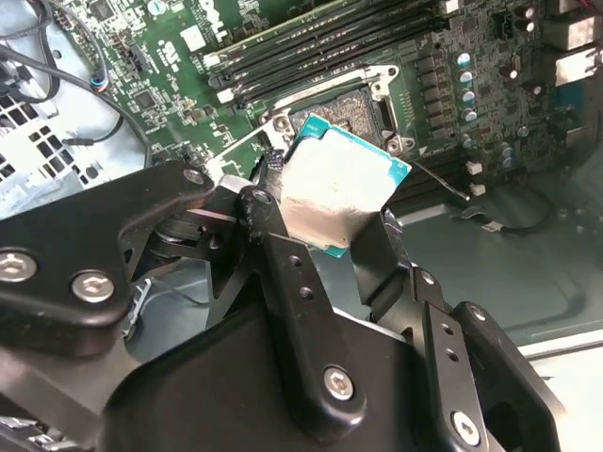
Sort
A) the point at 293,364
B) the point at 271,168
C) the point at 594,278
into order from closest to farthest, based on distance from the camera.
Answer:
the point at 293,364
the point at 271,168
the point at 594,278

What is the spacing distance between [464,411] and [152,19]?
0.266 metres

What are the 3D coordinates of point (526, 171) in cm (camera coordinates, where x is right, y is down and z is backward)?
(17.9, -4.1, -29.3)

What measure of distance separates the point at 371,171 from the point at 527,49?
0.613 feet

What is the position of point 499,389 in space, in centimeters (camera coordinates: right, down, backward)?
(5.2, 4.3, -9.5)

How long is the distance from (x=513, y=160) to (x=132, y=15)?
289mm

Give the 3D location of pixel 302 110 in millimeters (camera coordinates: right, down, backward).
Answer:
(2, -81, -265)

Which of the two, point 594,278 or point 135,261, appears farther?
point 594,278

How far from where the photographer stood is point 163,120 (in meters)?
0.274

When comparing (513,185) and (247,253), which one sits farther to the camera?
(513,185)

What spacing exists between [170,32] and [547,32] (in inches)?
9.36

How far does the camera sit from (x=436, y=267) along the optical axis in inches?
10.49

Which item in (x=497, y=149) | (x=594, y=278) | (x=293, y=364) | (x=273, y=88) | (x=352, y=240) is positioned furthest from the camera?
(x=497, y=149)

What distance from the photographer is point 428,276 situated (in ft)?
0.390

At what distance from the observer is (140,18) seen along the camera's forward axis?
0.773 ft

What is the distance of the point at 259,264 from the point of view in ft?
0.289

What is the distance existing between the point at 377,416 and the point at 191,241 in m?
0.065

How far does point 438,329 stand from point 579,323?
0.154 metres

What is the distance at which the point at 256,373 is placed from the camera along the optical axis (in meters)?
0.066

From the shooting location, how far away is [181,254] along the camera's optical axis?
0.102 m

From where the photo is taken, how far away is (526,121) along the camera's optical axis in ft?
0.890

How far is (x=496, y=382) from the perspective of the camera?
0.317ft

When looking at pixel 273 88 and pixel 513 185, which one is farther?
pixel 513 185
